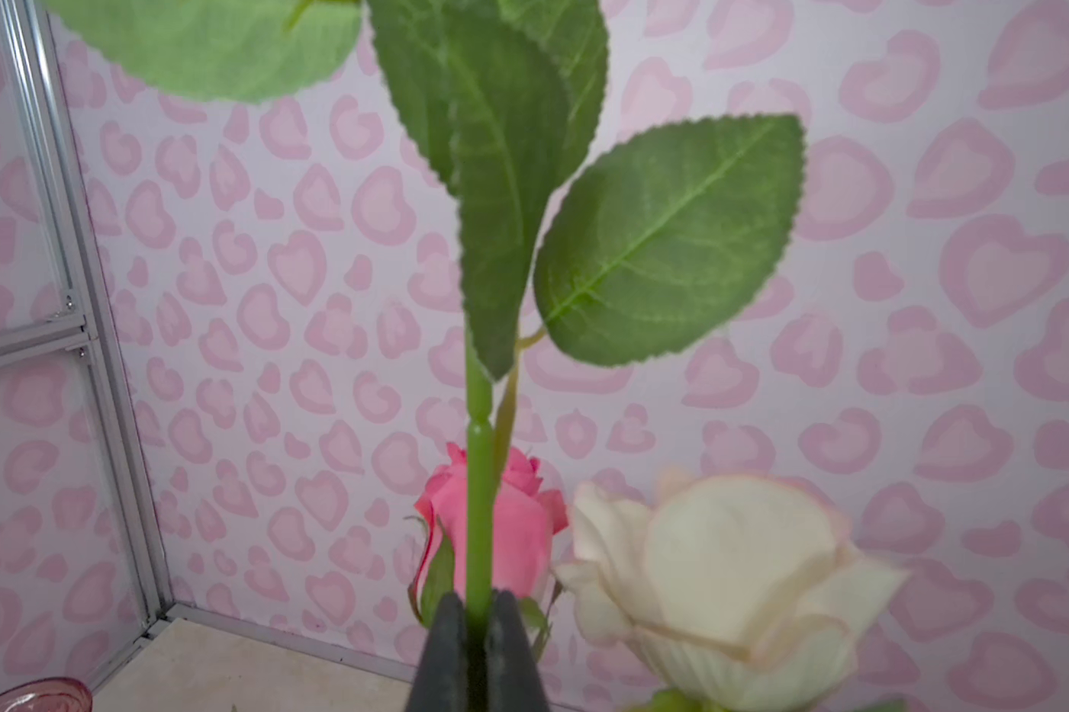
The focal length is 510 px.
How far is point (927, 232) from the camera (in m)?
0.382
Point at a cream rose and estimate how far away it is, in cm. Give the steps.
Pixel: (732, 583)
Endpoints: (664, 678), (770, 480)
Size in pixels = √((770 - 664)² + (678 - 480)²) = 225 px
Actual size ≈ 5.1 cm
Depth = focal length × actual size / size in pixels = 510 × 5.1 / 225 = 11.6 cm
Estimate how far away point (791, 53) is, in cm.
38.6
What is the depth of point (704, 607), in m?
0.116
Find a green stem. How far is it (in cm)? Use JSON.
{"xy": [478, 545], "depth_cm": 8.9}
